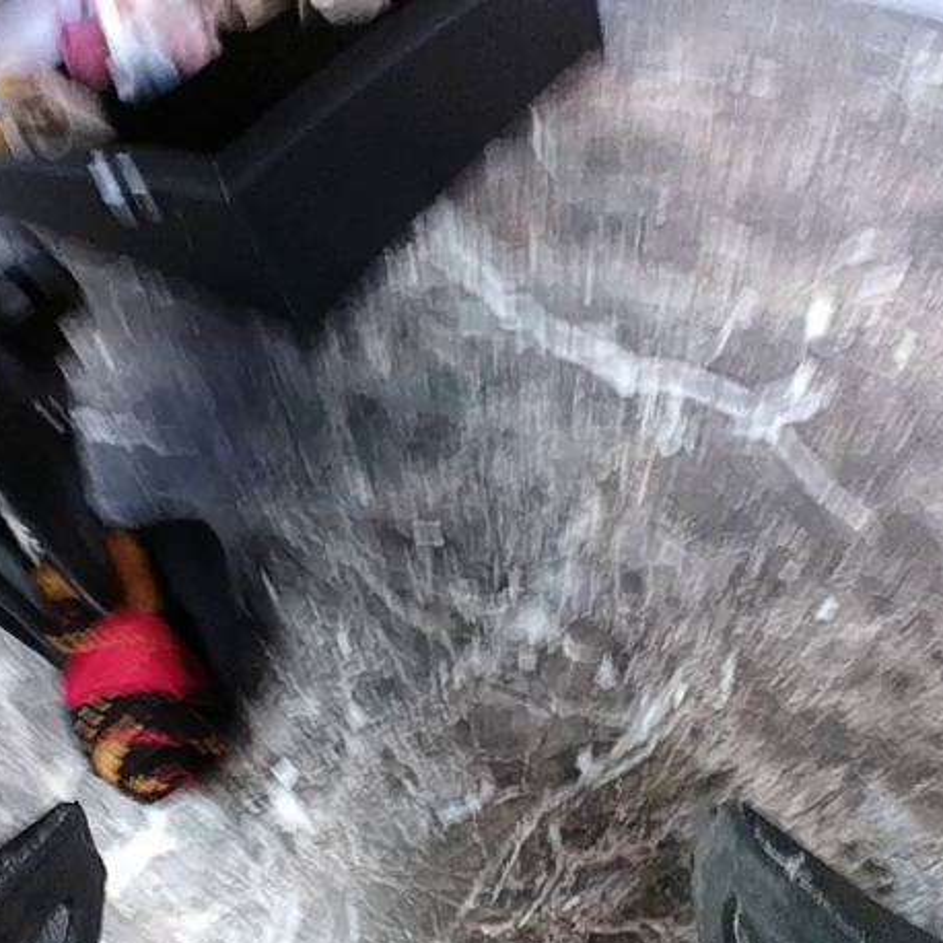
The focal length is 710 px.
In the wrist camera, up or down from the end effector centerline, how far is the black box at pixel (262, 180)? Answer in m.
up: 0.089 metres
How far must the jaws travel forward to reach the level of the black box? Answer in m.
0.162 metres
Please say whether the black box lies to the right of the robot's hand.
no
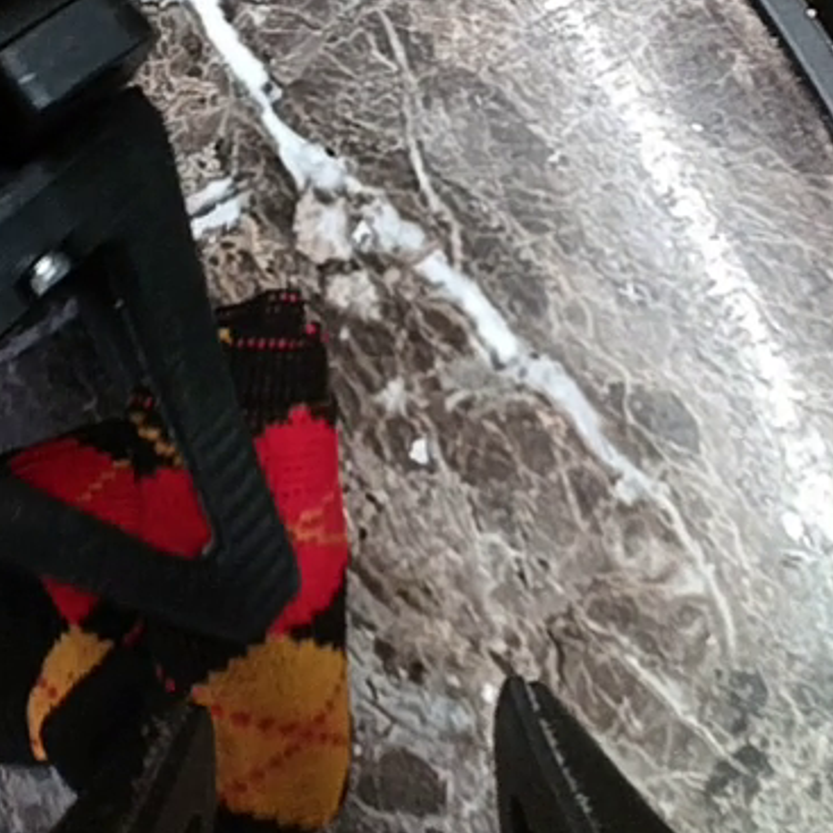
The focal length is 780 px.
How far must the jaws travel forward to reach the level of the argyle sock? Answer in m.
0.036 metres
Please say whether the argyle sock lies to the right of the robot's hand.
no
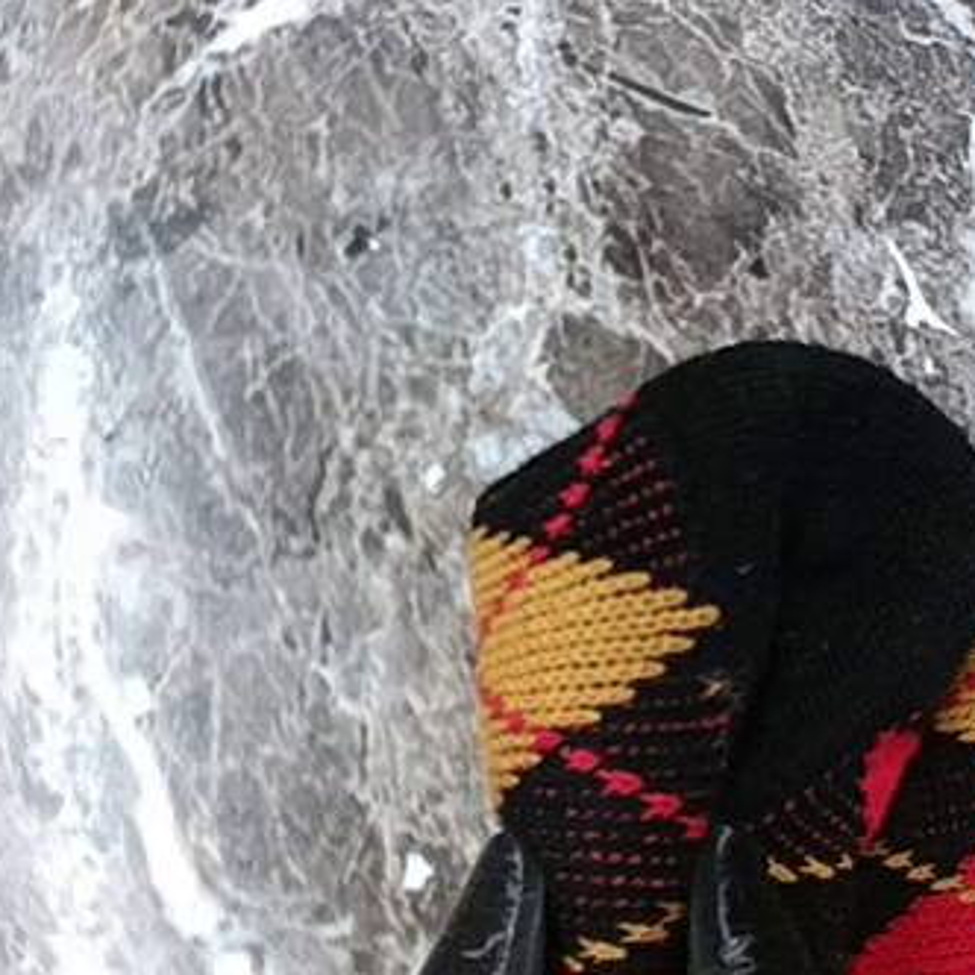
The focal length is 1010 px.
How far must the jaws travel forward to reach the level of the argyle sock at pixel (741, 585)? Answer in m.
0.009 metres
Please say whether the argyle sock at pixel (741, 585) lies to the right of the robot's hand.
yes
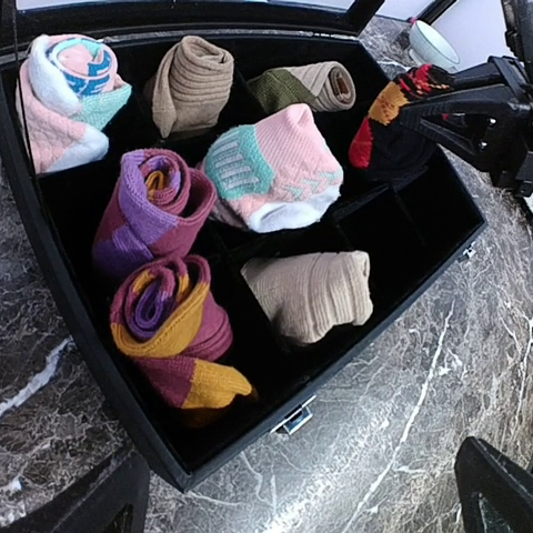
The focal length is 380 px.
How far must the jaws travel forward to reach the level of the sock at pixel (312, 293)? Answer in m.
0.118 metres
